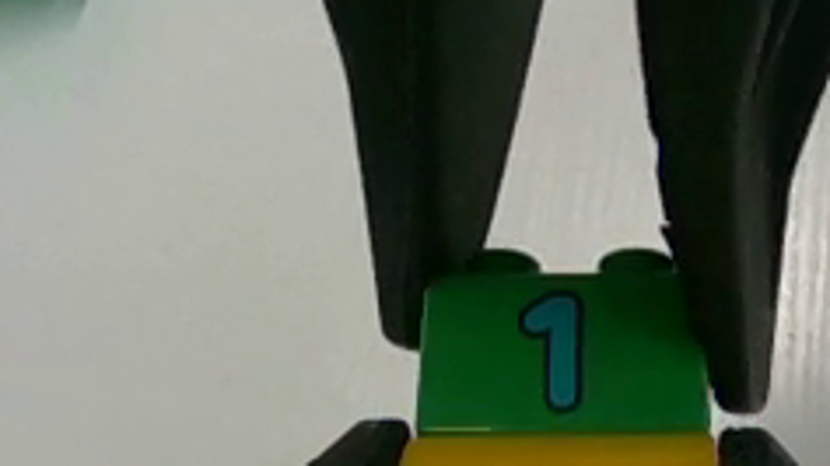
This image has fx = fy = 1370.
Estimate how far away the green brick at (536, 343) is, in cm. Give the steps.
True size ≈ 3.0 cm
Opposite edges: (422, 343), (695, 343)
Apparent size = 695 − 422 = 273 px
Depth = focal length × true size / apparent size = 1370 × 3.0 / 273 = 15.1 cm
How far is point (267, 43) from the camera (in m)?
0.45
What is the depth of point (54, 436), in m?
0.40
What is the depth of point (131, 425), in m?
0.40
